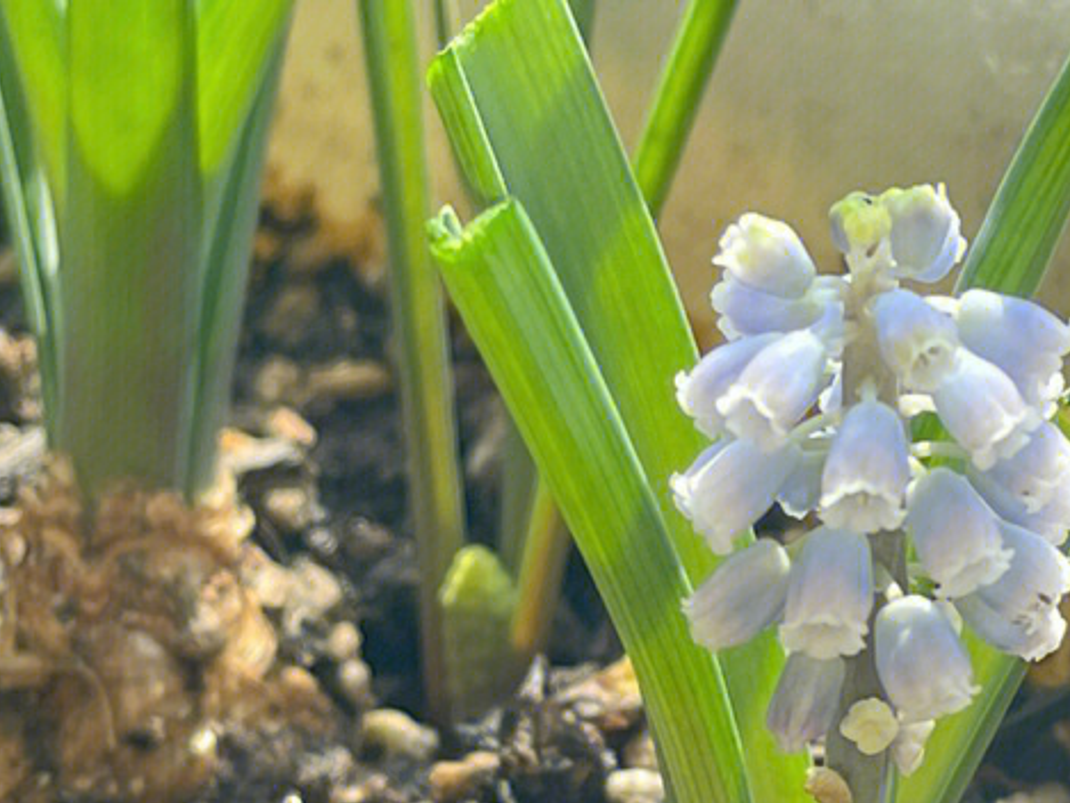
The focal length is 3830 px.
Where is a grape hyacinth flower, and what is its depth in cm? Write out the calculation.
Pixel: (877, 468)
Edges: (863, 197), (902, 765)
Apparent size = √((902 − 863)² + (765 − 197)²) = 569 px
Real size ≈ 3.6 cm
Distance from the camera = focal length × real size ÷ apparent size = 3830 × 3.6 ÷ 569 = 24.2 cm
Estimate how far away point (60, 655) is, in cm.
32.0
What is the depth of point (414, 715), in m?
0.35
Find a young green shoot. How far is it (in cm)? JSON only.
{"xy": [639, 607], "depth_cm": 25.6}
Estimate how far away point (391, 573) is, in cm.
35.7
